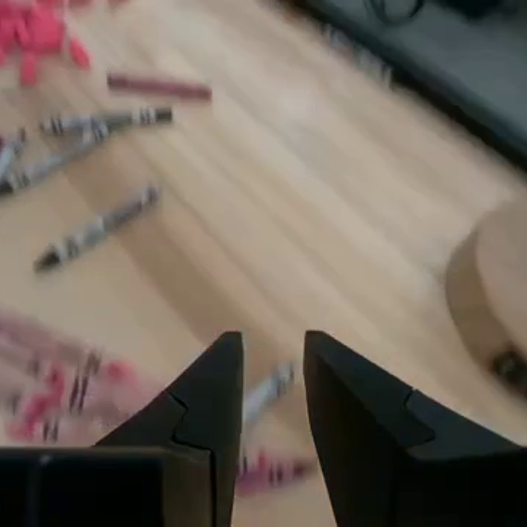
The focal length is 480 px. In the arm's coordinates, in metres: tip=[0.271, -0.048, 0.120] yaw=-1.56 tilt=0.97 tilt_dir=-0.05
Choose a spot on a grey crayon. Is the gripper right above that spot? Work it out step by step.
Grey crayon: at (57, 125)
Going straight down, the gripper lands at: (230, 471)
Error right in the picture ≈ -0.122 m
Error up in the picture ≈ 0.219 m
Picture right, in the arm's axes = (cos(yaw), sin(yaw)) = (cos(-1.56), sin(-1.56)) = (0.011, -1.000)
Picture up, in the arm's axes = (-sin(yaw), cos(yaw)) = (1.000, 0.011)
Move = error right · picture right + error up · picture up = -0.122 · (0.011, -1.000) + 0.219 · (1.000, 0.011) = (0.218, 0.124) m
Goal = tip + move = (0.271, -0.048) + (0.218, 0.124) = (0.489, 0.076) m
Distance to move = √(0.218² + 0.124²) = 0.251 m
Lined up (within 0.02 m)? 0.251 ≥ 0.02, so no
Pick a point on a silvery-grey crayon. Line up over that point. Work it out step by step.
Silvery-grey crayon: at (91, 234)
Going straight down, the gripper lands at: (230, 471)
Error right in the picture ≈ -0.084 m
Error up in the picture ≈ 0.129 m
Picture right, in the arm's axes = (cos(yaw), sin(yaw)) = (cos(-1.56), sin(-1.56)) = (0.011, -1.000)
Picture up, in the arm's axes = (-sin(yaw), cos(yaw)) = (1.000, 0.011)
Move = error right · picture right + error up · picture up = -0.084 · (0.011, -1.000) + 0.129 · (1.000, 0.011) = (0.128, 0.085) m
Goal = tip + move = (0.271, -0.048) + (0.128, 0.085) = (0.399, 0.037) m
Distance to move = √(0.128² + 0.085²) = 0.154 m
Lined up before the move (within 0.02 m)? 0.154 ≥ 0.02, so no
